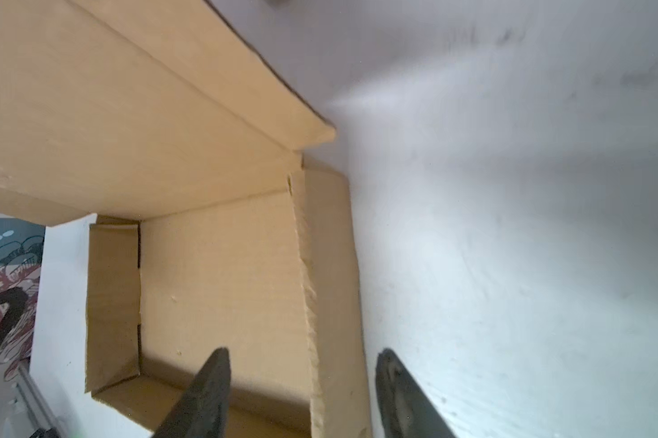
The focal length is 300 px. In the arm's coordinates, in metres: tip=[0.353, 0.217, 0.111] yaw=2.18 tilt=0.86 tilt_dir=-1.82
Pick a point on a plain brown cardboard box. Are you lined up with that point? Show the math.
Plain brown cardboard box: at (72, 93)
Going straight down, the gripper lands at: (404, 306)
Gap right in the image ≈ -0.071 m
Gap up in the image ≈ 0.086 m
Image right, in the arm's axes = (cos(yaw), sin(yaw)) = (cos(2.18), sin(2.18)) = (-0.572, 0.820)
Image up, in the arm's axes = (-sin(yaw), cos(yaw)) = (-0.820, -0.572)
Move = gap right × image right + gap up × image up = -0.071 × (-0.572, 0.820) + 0.086 × (-0.820, -0.572) = (-0.030, -0.107) m
Goal = tip + move = (0.353, 0.217) + (-0.030, -0.107) = (0.323, 0.110) m
Length of the move = √((-0.030)² + (-0.107)²) = 0.111 m
Lined up (within 0.02 m)? 0.111 ≥ 0.02, so no
